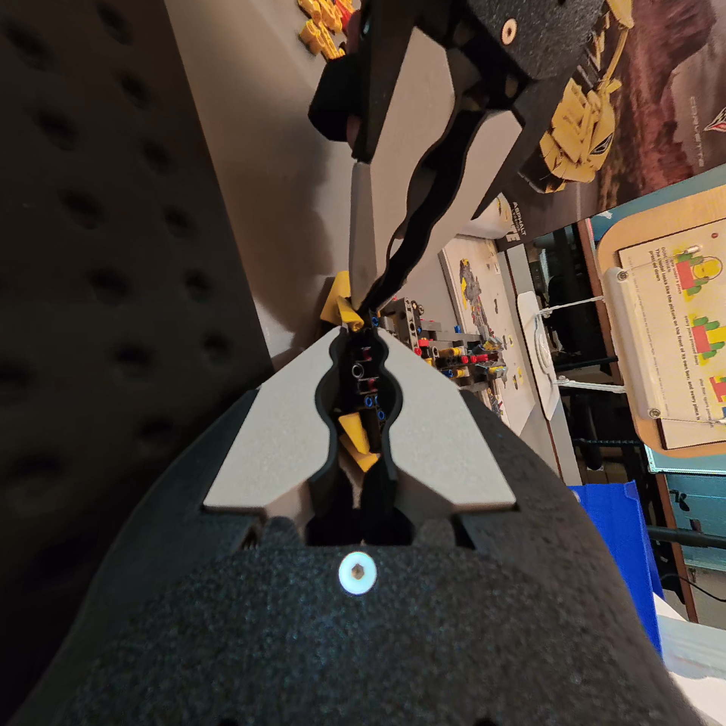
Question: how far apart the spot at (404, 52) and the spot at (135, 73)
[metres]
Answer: 0.088

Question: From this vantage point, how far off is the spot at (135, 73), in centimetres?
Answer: 10.0

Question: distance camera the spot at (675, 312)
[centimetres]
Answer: 40.4

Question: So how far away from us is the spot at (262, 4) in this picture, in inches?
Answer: 7.1

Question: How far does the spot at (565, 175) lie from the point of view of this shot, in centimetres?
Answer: 39.9

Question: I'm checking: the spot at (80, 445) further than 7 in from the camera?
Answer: no

